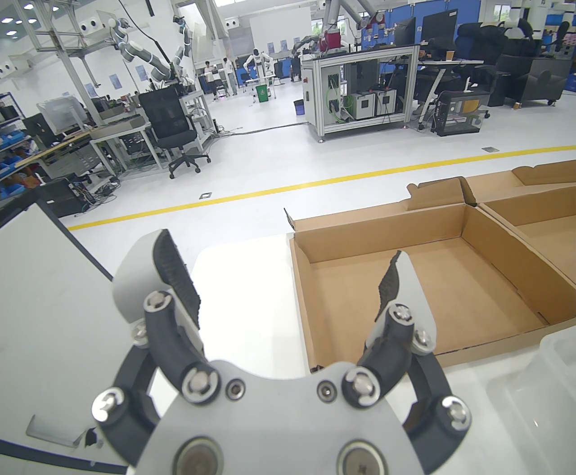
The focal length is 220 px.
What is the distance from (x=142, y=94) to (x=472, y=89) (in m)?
4.033

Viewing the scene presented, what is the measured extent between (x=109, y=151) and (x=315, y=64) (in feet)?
10.837

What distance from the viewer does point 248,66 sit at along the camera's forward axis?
5554 mm

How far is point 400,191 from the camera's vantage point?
69.39 inches

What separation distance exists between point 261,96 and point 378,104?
3744 mm

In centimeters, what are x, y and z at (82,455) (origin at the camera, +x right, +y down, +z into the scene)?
(-31.2, 33.7, 28.7)

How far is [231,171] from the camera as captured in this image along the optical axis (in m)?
2.661

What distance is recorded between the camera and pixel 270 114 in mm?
4359

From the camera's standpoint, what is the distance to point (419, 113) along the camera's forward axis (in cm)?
281.5

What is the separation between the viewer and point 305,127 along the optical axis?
3.451 meters

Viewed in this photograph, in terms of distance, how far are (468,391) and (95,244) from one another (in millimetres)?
2665

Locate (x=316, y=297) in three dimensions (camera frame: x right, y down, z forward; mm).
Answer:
(55, 87, 331)

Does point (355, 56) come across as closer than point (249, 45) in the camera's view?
Yes

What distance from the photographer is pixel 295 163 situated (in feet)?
8.273

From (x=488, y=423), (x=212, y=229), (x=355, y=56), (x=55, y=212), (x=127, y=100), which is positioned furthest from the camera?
(x=127, y=100)

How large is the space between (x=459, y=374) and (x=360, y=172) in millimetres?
2120

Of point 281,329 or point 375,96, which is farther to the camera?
point 375,96

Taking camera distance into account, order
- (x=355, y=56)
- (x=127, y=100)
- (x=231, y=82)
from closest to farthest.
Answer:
1. (x=355, y=56)
2. (x=127, y=100)
3. (x=231, y=82)

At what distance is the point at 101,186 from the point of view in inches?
120.89

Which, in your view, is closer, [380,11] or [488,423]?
[488,423]

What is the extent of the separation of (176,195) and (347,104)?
2498 millimetres

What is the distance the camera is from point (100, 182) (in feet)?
10.501

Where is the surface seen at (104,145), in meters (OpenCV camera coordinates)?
(-2.772, -1.491, 3.223)
